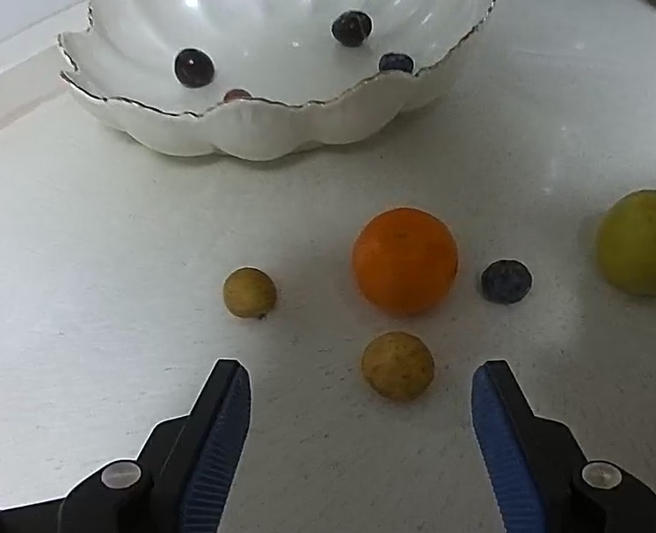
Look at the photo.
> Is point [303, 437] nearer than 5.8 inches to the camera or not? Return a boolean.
False
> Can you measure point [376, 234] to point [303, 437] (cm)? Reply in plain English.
The vector from point [376, 234] to point [303, 437] has a length of 8.8 centimetres.
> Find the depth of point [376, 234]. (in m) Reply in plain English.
The distance between the lens and point [376, 234] is 0.223 metres.
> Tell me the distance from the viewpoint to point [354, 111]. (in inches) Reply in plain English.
Point [354, 111] appears at a camera distance of 9.9 inches.
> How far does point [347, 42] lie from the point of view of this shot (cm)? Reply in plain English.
Along the camera's viewing axis, point [347, 42] is 36.9 centimetres out.
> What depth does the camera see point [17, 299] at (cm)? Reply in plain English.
Looking through the camera, point [17, 299] is about 26.2 centimetres away.
